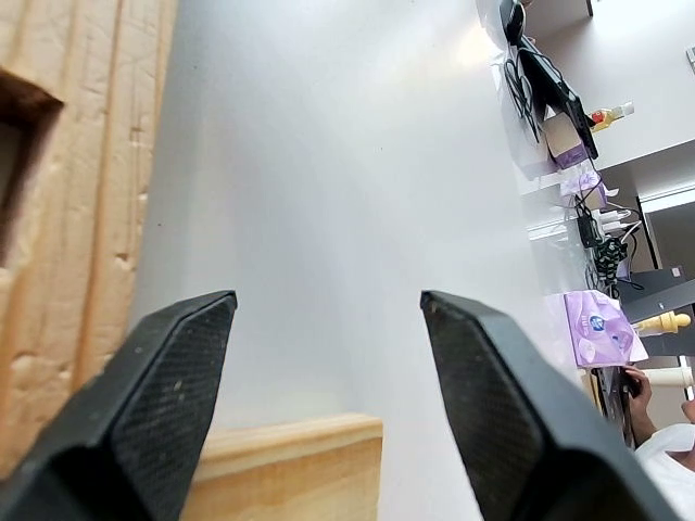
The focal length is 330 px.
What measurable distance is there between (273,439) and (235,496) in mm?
18

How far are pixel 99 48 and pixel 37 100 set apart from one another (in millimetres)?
20

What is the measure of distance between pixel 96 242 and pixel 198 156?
5.6 cm

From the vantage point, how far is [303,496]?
0.108 meters

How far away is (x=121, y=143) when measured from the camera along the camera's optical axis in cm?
7.7

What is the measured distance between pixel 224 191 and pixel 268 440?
8.6cm

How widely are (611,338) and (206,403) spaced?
0.625 m

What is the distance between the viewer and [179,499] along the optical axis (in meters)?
0.068

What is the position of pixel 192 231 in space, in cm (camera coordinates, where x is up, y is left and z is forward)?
(1.6, 4.8, 10.7)

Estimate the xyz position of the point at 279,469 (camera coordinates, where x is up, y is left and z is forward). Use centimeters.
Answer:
(-5.9, 1.8, 10.2)

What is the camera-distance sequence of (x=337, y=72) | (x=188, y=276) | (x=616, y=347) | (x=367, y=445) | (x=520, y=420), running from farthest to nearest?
1. (x=616, y=347)
2. (x=337, y=72)
3. (x=367, y=445)
4. (x=188, y=276)
5. (x=520, y=420)

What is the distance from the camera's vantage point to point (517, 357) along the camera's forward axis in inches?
2.41

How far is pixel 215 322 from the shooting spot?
8.4 cm

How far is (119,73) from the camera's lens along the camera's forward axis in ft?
0.261

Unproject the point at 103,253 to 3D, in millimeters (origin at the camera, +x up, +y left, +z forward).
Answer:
(6, 51, 71)

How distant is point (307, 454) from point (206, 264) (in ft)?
0.235

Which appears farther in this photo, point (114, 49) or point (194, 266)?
point (194, 266)

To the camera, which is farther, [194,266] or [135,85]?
[194,266]

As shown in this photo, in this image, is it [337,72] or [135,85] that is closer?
[135,85]

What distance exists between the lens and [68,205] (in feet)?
0.225

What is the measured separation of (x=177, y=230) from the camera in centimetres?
10.3

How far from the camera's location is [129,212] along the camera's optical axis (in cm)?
7.6

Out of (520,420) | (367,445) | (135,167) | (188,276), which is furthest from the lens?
(367,445)
